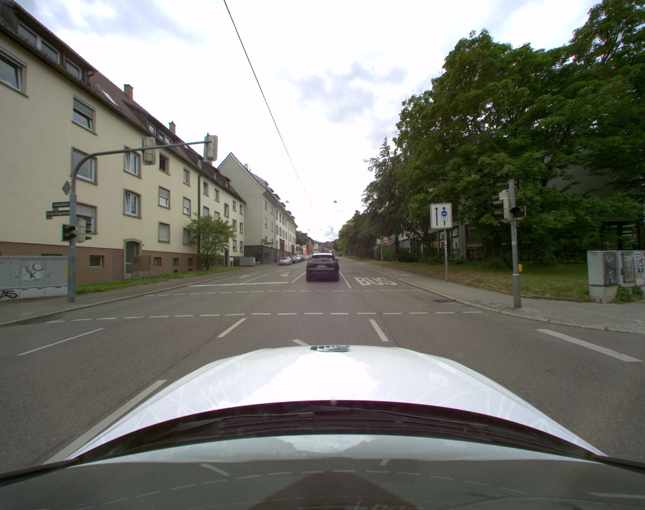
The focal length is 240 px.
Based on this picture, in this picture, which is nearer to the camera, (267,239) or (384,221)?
(384,221)

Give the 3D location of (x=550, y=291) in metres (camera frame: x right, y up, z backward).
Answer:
(7.31, -1.23, -7.89)

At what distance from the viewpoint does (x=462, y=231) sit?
22456mm

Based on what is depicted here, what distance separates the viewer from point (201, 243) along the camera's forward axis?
75.9 ft

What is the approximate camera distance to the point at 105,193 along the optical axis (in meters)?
14.9

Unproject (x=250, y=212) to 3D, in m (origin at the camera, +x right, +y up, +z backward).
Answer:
(-12.40, 6.60, -39.24)

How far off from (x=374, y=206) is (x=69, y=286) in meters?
23.6

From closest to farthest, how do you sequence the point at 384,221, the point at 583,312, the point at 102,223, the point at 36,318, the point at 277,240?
1. the point at 583,312
2. the point at 36,318
3. the point at 102,223
4. the point at 384,221
5. the point at 277,240

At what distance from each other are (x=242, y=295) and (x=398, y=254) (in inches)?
984

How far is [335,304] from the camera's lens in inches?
302

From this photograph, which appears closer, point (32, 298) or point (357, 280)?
point (32, 298)

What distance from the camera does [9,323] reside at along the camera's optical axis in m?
6.28

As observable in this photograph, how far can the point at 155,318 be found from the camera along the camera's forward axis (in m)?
6.36

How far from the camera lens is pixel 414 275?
15.9 meters

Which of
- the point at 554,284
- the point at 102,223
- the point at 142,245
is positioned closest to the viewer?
the point at 554,284

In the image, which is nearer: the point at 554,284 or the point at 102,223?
the point at 554,284

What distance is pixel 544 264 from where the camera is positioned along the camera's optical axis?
51.9ft

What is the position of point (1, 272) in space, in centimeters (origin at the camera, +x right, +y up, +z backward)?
(-1192, -69, -882)

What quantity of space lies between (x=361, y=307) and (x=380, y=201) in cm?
1889

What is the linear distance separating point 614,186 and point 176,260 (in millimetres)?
40371

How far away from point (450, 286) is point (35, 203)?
64.0 feet

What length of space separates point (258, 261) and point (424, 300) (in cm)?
3358

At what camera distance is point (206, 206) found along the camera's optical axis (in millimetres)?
27286
